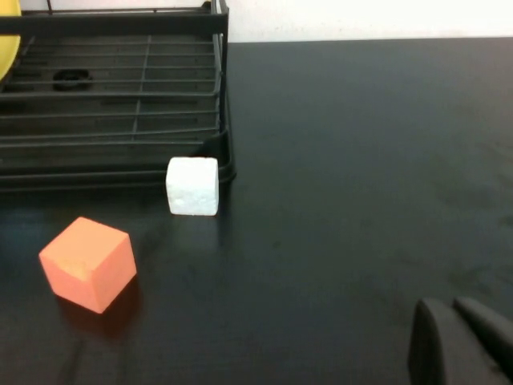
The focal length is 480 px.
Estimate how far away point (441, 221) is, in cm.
38.3
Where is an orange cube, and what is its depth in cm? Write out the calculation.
Position in the image: (88, 262)
Edges: (60, 295), (116, 229)
Span in pixels = √((116 − 60)² + (295 − 229)²) = 87 px
Real span ≈ 5.3 cm
Distance from the camera = focal length × real span ÷ span in pixels = 480 × 5.3 ÷ 87 = 29.2 cm
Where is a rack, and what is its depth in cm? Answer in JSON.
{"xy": [111, 92], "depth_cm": 46.6}
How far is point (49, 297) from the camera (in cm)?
30.5
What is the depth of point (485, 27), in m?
0.697
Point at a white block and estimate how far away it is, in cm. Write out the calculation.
Position in the image: (191, 178)
Edges: (192, 157), (192, 215)
Span in pixels = 215 − 157 = 58 px
Real span ≈ 4.4 cm
Distance from the camera = focal length × real span ÷ span in pixels = 480 × 4.4 ÷ 58 = 36.4 cm
